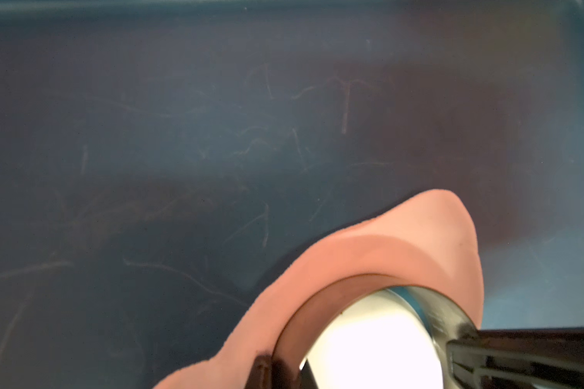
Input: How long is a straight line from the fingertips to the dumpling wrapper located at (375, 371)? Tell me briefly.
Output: 0.041 m in a straight line.
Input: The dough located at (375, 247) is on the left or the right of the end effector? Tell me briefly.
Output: Easy: right.
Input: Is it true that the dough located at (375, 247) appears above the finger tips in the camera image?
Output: Yes.
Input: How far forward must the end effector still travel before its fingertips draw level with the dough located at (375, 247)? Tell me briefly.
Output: 0.032 m or so.
